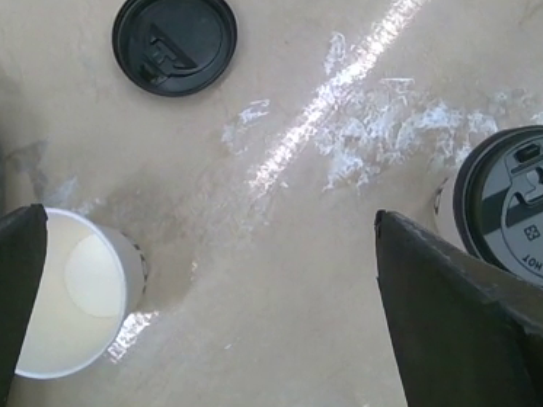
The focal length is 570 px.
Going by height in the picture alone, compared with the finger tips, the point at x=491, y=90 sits higher.
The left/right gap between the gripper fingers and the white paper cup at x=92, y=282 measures 10 cm left.
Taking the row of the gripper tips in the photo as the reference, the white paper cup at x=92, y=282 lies below it.
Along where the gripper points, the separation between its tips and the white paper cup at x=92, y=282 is 11 cm.
